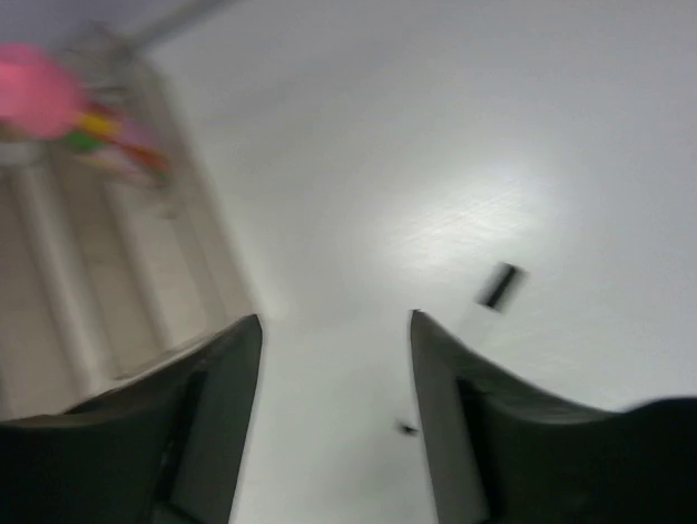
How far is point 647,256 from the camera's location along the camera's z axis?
253 mm

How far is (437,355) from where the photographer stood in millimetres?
105

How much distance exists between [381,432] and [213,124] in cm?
25.7

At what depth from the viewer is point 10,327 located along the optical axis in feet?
1.20

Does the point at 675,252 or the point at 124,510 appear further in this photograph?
the point at 675,252

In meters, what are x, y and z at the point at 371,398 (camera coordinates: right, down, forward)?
(0.015, 0.088, 0.282)

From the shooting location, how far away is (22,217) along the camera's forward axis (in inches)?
14.95

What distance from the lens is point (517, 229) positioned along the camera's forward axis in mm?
273

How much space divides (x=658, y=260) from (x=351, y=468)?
224 millimetres

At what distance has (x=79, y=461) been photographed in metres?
0.05

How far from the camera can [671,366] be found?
0.24 m

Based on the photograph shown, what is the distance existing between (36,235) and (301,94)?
257mm

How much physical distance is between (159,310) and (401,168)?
20.6 cm

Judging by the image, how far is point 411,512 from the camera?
265 mm

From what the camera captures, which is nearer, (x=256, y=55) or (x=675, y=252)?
(x=675, y=252)

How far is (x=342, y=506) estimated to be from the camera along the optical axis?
0.28 meters

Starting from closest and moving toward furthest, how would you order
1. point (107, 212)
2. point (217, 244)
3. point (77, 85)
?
point (77, 85) < point (217, 244) < point (107, 212)

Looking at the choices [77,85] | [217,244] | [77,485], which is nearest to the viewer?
[77,485]

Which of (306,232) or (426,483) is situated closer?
(426,483)

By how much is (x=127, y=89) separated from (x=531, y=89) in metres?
0.30

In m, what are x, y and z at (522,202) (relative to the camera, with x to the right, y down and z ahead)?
(0.109, -0.037, 0.275)

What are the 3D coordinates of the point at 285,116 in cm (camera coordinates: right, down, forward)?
(-4.7, -10.8, 32.7)

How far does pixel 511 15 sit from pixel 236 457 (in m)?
0.31
